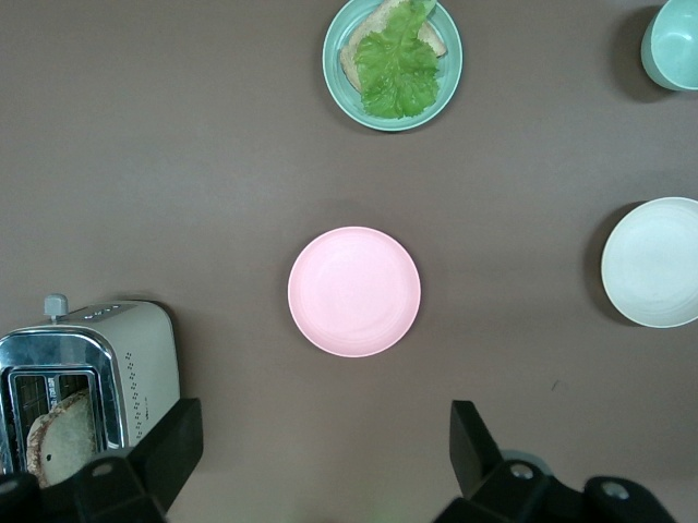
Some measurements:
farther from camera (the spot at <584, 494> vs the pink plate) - The pink plate
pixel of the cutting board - Not in frame
